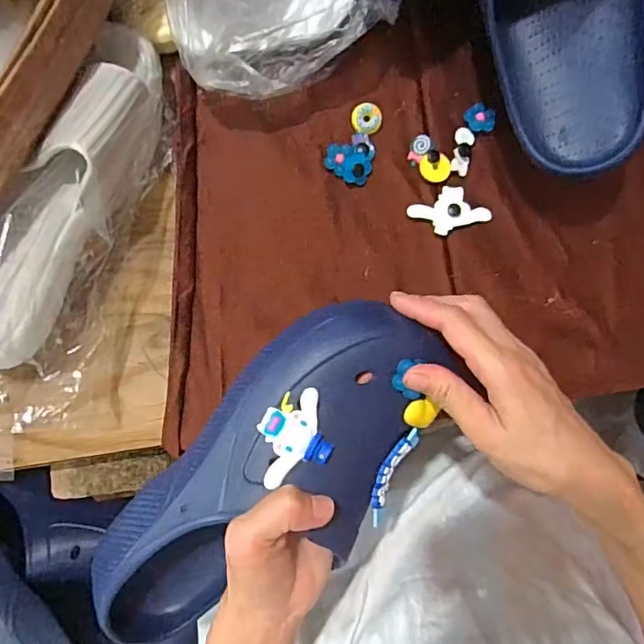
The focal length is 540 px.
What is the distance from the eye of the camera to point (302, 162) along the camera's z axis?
0.437 meters

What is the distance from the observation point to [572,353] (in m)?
0.413

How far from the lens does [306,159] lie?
0.436m

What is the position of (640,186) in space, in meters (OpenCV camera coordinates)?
(0.258, -0.110, 0.434)

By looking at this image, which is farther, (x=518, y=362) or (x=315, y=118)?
(x=315, y=118)

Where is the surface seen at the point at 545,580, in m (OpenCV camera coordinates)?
(0.175, 0.202, 0.419)

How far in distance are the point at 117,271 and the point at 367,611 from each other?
0.322 meters

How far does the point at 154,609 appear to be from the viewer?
0.355 meters

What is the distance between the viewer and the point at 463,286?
0.422m

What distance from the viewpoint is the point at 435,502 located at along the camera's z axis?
465mm

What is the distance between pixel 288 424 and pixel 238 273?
6.30 inches

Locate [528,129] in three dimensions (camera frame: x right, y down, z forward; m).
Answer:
(0.150, -0.140, 0.389)

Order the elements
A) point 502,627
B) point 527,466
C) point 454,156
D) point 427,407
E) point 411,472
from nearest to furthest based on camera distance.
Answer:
point 527,466 → point 427,407 → point 502,627 → point 454,156 → point 411,472

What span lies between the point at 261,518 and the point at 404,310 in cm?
14.9

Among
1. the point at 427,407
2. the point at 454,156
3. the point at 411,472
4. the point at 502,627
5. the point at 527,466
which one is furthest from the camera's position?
the point at 411,472

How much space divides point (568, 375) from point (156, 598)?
0.338 meters

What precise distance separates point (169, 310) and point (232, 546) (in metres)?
0.207

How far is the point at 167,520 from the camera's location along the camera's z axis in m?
0.314

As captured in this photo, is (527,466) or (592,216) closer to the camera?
(527,466)

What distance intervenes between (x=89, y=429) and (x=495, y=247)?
1.124 feet

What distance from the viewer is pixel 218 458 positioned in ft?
1.031

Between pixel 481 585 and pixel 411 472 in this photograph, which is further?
pixel 411 472

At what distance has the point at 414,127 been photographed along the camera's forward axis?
17.31 inches
